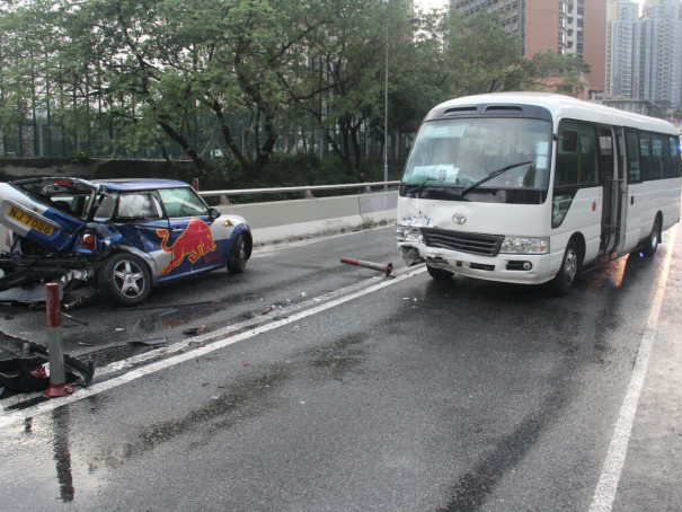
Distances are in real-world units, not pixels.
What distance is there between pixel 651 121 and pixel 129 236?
1019 cm

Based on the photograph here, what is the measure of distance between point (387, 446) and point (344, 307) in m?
4.02

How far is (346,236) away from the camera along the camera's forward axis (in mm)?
16390

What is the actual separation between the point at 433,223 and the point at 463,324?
1.59m

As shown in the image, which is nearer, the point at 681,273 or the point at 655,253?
the point at 681,273

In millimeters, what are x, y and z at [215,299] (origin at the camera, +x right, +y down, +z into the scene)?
(-1755, 609, 8667)

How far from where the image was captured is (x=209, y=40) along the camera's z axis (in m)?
24.3

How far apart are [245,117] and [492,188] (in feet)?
87.6

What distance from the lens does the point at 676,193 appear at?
14149mm

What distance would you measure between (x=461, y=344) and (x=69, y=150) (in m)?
34.1

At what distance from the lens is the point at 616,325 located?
7529mm

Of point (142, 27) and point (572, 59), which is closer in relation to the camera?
point (142, 27)

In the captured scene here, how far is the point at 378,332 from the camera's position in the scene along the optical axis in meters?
7.09

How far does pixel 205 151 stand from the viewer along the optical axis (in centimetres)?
3971

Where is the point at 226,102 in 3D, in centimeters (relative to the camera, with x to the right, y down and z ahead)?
(-475, -636, 2552)

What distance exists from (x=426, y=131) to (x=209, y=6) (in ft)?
60.0

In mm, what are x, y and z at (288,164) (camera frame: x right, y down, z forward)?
(-3400, -5902, 39630)

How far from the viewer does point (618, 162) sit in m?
10.2

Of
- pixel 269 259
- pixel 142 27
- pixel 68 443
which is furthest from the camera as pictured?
pixel 142 27

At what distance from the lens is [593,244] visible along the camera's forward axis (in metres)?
9.37

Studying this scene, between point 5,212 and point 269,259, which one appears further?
point 269,259

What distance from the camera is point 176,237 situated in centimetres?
885

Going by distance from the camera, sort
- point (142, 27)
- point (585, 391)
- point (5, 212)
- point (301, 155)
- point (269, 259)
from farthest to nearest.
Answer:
point (301, 155) → point (142, 27) → point (269, 259) → point (5, 212) → point (585, 391)
